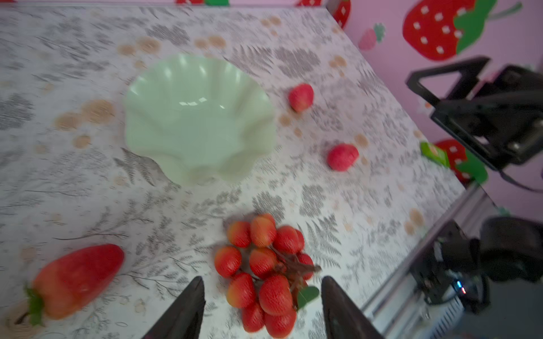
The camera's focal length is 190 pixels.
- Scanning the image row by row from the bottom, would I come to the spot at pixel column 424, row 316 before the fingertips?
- Yes.
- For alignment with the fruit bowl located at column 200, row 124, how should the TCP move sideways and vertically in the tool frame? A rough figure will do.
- Left 4in; up 1in.
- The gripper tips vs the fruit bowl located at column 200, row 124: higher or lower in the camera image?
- Lower.
